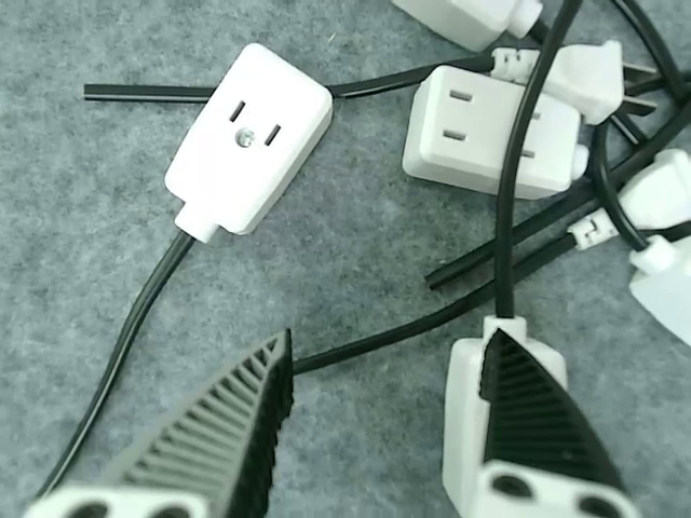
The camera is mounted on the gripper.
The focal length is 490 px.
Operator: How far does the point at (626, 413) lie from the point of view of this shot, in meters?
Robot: 0.140 meters.
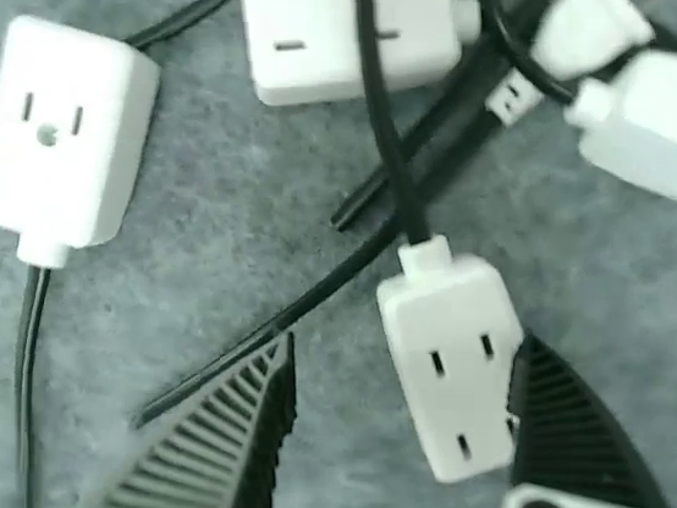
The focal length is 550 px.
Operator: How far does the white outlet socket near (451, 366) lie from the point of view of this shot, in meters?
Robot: 0.107 meters.
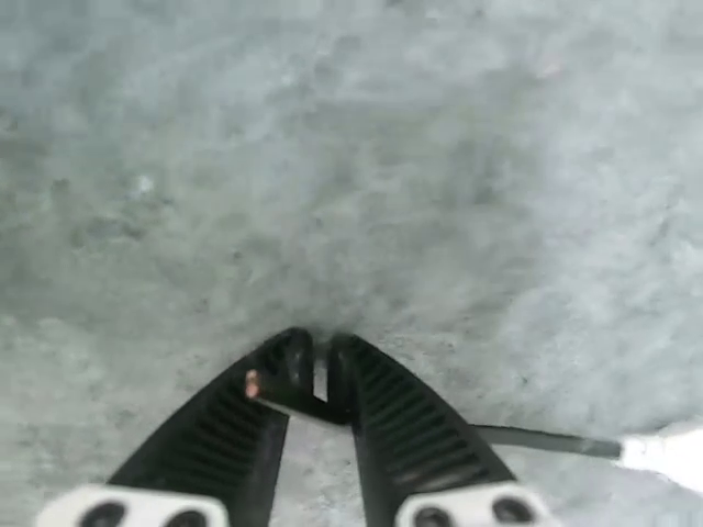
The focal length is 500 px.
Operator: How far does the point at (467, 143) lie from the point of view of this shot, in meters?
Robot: 0.114 meters.
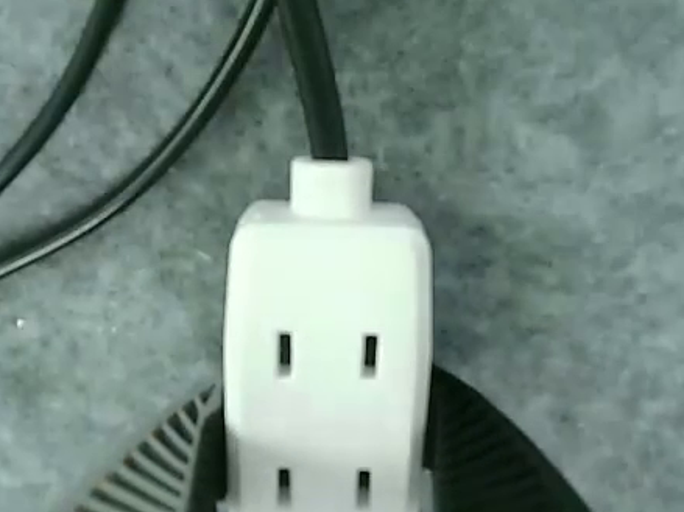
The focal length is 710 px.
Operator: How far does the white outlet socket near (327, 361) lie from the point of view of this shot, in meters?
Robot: 0.099 meters.
